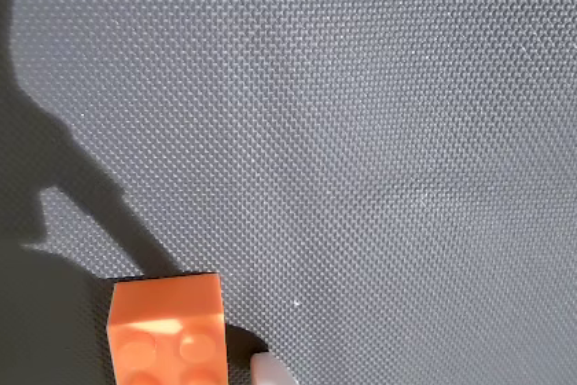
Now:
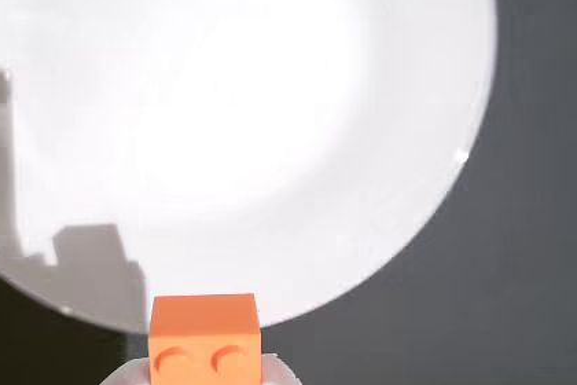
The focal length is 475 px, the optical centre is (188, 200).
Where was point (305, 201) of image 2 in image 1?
out of view
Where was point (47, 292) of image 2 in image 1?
out of view
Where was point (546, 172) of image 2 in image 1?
out of view
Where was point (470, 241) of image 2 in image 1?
out of view
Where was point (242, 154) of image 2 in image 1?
out of view
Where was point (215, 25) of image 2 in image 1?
out of view
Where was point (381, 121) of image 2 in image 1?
out of view
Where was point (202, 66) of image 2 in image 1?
out of view
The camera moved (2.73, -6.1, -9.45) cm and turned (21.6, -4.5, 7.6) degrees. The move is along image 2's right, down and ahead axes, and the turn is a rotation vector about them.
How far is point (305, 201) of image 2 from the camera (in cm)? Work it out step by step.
Same point in image 1: out of view, so can't triangulate
Depth by eye ~ 14.7 cm
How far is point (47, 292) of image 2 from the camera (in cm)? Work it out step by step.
Same point in image 1: out of view, so can't triangulate
Depth by eye ~ 13.3 cm
